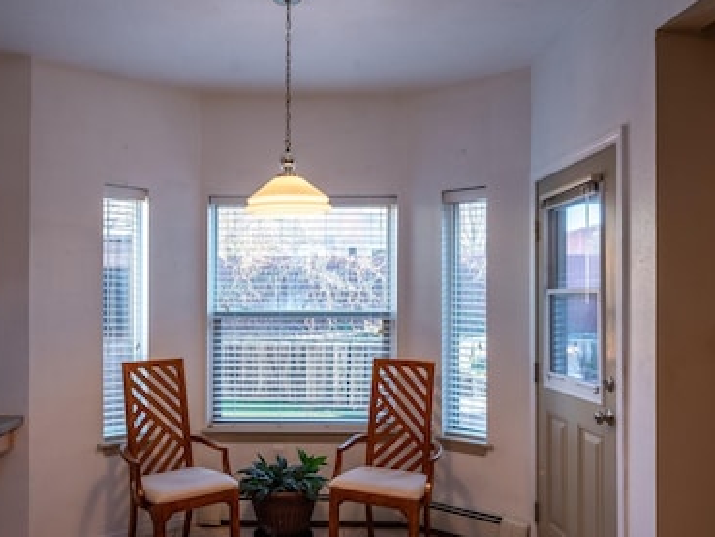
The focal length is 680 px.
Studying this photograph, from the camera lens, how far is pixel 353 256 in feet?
14.6

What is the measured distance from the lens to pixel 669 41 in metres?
2.70

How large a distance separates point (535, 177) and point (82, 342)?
107 inches

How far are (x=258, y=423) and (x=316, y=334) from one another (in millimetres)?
687

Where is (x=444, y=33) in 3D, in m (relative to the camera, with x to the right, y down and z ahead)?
(0.42, -1.16, 3.49)

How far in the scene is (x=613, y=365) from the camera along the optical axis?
2979mm

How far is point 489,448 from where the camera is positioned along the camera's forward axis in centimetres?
410

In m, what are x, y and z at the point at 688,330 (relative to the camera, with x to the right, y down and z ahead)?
(1.20, 0.23, 2.63)

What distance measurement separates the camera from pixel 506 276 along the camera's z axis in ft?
13.4

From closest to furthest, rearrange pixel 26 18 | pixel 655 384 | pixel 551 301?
pixel 655 384
pixel 26 18
pixel 551 301

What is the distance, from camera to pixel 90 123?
151 inches

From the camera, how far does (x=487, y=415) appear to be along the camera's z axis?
13.6 feet

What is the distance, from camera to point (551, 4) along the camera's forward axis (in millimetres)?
3216

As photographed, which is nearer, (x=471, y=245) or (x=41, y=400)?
(x=41, y=400)

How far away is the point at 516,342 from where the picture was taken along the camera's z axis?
4.04 meters

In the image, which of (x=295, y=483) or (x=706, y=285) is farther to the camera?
(x=295, y=483)

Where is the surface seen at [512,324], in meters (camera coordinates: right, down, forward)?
(0.89, 0.33, 4.06)

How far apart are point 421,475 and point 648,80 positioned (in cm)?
223

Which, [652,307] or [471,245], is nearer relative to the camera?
[652,307]

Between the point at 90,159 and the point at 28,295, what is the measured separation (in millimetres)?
865

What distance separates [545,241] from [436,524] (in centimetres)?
187

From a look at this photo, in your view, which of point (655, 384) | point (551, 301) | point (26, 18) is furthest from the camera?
point (551, 301)

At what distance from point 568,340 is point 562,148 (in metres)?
0.96
